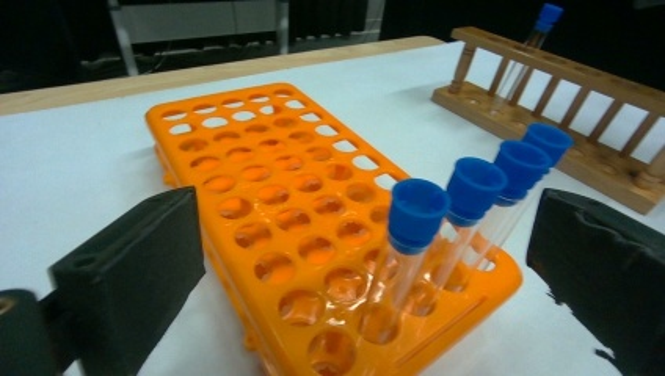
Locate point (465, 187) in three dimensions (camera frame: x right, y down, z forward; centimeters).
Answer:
(4.0, 0.0, 10.3)

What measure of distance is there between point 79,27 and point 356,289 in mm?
2209

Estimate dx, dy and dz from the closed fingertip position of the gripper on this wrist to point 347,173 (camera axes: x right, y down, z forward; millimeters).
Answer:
(0, -17, 104)

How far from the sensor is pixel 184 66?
6.246 ft

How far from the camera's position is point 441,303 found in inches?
5.80

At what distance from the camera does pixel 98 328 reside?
55 mm

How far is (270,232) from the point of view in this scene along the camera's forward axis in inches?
6.68

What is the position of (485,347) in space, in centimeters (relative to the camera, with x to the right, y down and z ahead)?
(8.4, 8.7, 18.6)

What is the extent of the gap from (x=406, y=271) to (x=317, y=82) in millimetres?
362

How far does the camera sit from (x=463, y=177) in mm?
103

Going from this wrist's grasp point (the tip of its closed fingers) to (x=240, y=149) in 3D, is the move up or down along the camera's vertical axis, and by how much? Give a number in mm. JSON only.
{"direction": "up", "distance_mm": 33}

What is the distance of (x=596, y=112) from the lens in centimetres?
44.1

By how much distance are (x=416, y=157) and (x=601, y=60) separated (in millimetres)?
871

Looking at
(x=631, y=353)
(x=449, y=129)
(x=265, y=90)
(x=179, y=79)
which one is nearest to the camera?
(x=631, y=353)

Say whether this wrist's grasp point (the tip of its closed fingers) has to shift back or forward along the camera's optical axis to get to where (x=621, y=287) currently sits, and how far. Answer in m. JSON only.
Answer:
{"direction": "back", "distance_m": 0.050}

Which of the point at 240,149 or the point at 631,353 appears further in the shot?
the point at 240,149

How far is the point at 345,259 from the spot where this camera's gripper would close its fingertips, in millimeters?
55

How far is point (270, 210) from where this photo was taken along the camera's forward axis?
181mm

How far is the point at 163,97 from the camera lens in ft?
1.183

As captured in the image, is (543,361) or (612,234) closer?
(612,234)

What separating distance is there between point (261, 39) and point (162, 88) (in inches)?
79.14

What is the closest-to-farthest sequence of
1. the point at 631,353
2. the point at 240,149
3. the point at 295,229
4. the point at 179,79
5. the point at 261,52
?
the point at 631,353
the point at 295,229
the point at 240,149
the point at 179,79
the point at 261,52

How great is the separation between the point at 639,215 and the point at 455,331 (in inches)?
10.28

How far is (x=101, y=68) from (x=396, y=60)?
191.5 centimetres

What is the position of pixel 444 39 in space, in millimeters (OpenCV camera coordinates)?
(436, -581, 1322)

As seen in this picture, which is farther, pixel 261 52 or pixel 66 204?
pixel 261 52

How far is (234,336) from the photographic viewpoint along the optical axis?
0.580 feet
